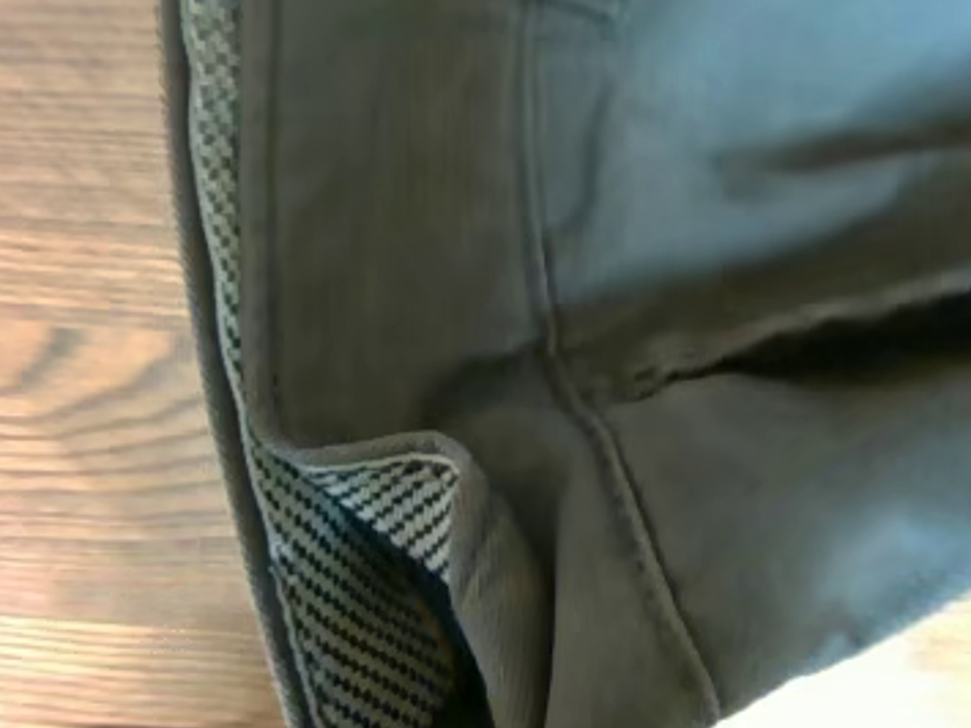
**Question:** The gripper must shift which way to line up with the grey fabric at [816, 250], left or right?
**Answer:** Right

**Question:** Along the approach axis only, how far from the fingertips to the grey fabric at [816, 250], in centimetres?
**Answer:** 10.8 cm

